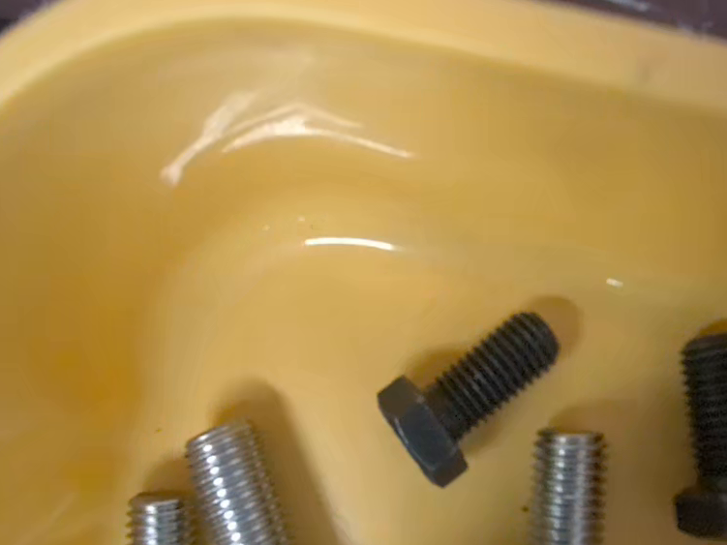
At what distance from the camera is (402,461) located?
0.413ft

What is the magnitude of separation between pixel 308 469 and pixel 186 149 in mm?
64

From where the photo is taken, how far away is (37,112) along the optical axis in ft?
0.25

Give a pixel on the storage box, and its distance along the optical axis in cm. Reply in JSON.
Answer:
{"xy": [83, 233], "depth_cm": 9.7}

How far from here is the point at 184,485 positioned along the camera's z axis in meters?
0.13

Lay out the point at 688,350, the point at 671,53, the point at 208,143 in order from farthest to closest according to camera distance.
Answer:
the point at 688,350 → the point at 208,143 → the point at 671,53

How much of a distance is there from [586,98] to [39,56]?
0.06 m

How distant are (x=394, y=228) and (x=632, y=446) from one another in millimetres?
59

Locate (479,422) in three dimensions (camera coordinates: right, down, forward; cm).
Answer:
(2.1, 2.6, 11.7)

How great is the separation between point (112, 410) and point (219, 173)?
0.05 meters

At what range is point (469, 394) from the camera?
0.376 ft

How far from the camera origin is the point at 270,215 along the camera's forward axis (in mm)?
125

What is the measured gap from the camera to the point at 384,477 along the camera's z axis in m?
0.13

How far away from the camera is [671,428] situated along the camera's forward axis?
11.9 centimetres

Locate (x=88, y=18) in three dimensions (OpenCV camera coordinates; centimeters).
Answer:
(-2.8, -2.3, 7.2)

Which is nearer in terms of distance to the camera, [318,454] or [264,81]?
[264,81]

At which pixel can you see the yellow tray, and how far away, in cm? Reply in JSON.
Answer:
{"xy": [287, 132], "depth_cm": 9.4}

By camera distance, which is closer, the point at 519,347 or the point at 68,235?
the point at 68,235

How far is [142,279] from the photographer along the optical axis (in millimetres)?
117
